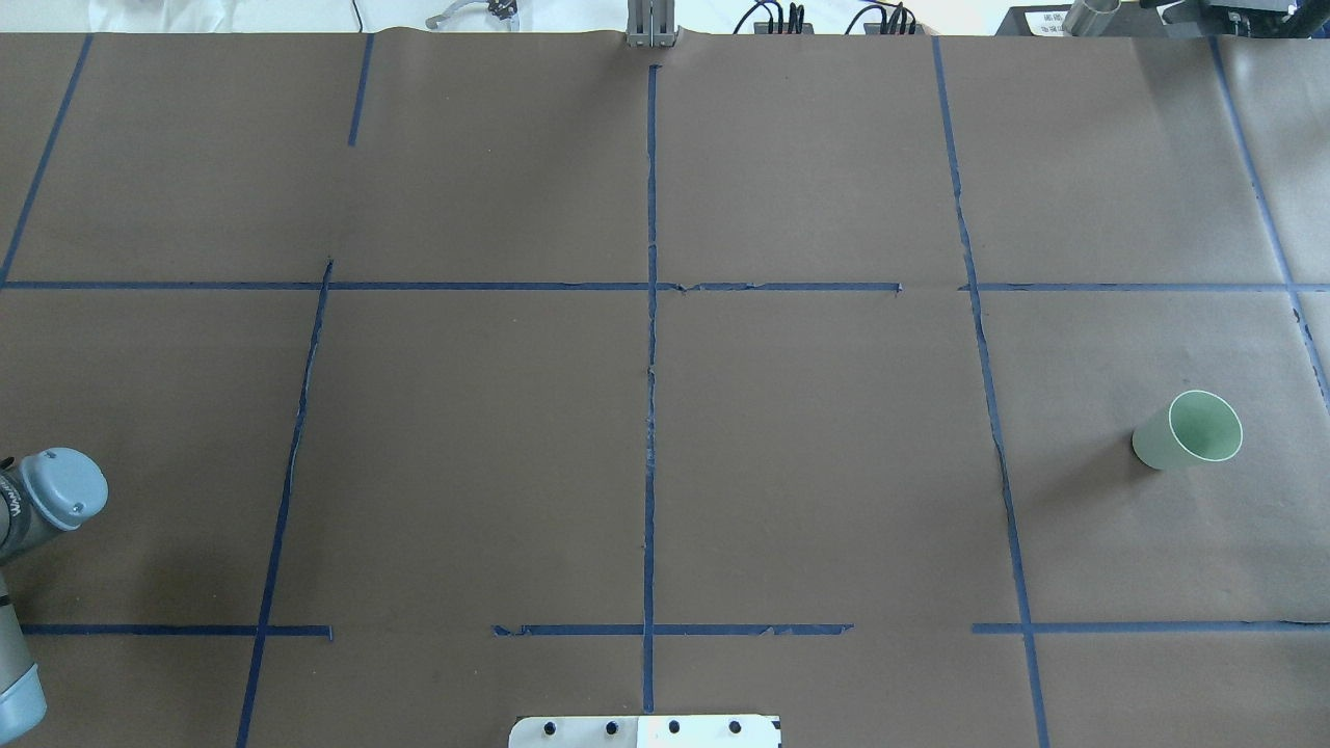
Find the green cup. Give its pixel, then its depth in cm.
(1200, 425), 79.7 cm
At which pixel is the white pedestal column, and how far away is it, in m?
(589, 730), 0.708 m
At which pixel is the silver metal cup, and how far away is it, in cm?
(1085, 18), 107.4 cm
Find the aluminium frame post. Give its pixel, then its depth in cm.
(649, 23), 99.1 cm
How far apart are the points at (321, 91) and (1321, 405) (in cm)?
131.7
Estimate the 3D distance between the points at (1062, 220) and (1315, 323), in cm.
32.1
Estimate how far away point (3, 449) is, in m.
0.816
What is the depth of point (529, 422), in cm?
83.2
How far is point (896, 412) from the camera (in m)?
0.846
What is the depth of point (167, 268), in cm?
89.7
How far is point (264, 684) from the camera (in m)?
0.735
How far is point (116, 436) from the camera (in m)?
0.823
